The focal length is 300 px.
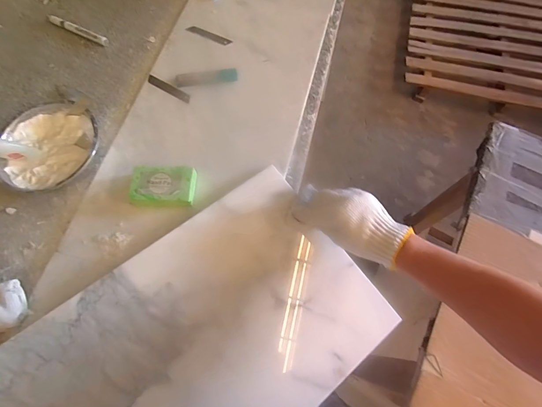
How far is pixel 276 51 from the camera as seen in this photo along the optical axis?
0.591 metres

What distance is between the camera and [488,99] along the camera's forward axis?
1.431m

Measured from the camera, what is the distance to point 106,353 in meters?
0.377

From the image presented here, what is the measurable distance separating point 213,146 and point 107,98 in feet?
0.766

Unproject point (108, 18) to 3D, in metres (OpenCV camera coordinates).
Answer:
(-0.341, -0.388, 0.636)

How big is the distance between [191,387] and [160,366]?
4.8cm

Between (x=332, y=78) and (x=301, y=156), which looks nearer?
(x=301, y=156)

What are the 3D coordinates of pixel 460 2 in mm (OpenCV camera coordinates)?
(977, -1033, 1557)

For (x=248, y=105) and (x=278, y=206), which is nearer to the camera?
(x=278, y=206)

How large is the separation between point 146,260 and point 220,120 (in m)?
0.261

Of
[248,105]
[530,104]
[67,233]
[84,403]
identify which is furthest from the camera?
[530,104]

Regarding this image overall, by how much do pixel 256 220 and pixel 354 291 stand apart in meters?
0.176

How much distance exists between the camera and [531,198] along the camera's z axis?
630mm

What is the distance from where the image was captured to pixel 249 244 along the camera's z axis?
1.445 feet

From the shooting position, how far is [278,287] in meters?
0.434

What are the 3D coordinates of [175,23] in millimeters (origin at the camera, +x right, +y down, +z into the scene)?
(-197, -372, 625)

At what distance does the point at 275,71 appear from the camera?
570 millimetres

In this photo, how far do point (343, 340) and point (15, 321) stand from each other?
0.436 m

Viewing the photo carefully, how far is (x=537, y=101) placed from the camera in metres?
1.413

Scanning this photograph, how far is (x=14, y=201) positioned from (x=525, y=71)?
1.972m

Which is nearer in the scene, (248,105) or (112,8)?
(248,105)

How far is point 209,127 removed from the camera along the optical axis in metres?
0.525

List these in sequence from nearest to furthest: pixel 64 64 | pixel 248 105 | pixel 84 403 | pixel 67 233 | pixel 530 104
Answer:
1. pixel 84 403
2. pixel 67 233
3. pixel 248 105
4. pixel 64 64
5. pixel 530 104
